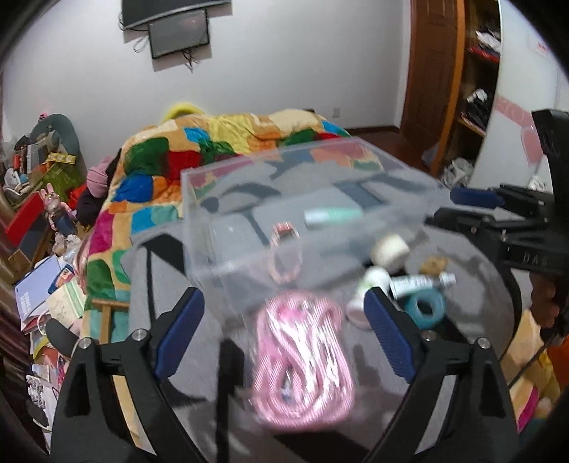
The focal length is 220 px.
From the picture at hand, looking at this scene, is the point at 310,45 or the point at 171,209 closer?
the point at 171,209

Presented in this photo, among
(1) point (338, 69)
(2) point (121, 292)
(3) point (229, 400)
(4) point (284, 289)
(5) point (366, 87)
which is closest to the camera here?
(3) point (229, 400)

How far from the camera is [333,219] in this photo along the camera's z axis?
0.263 m

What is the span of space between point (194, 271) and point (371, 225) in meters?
0.144

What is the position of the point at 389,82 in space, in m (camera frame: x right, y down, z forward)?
(1.112, -1.569, 1.730)

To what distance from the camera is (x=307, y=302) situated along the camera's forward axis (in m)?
0.169

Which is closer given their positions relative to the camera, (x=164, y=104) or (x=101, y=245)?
(x=101, y=245)

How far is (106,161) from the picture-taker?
69.0 centimetres

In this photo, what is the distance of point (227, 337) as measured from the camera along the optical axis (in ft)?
0.555

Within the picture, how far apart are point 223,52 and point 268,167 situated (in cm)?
150.1

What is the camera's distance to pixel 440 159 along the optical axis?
1147mm

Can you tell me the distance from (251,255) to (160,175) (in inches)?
22.50

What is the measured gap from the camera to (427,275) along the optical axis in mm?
189

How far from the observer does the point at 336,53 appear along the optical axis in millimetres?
1375

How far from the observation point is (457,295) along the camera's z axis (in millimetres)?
176

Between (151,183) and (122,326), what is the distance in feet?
1.330

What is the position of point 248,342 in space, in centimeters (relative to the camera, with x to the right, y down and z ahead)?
(-3.1, 9.4, 16.7)

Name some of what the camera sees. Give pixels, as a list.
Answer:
- pink cable [302, 360]
